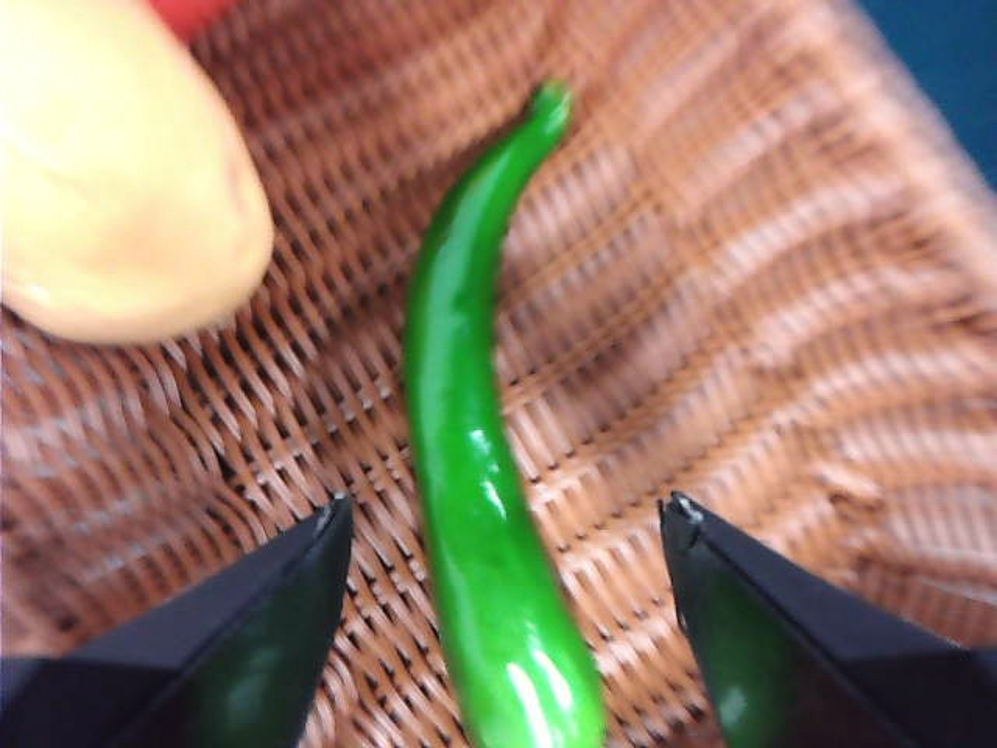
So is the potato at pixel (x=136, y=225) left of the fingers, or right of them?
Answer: Left
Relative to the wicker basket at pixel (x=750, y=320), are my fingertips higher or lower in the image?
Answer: Lower
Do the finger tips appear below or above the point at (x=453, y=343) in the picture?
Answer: Below
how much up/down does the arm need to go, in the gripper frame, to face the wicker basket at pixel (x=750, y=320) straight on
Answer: Up by 0.020 m
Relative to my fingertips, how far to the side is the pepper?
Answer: Right by 0.002 m
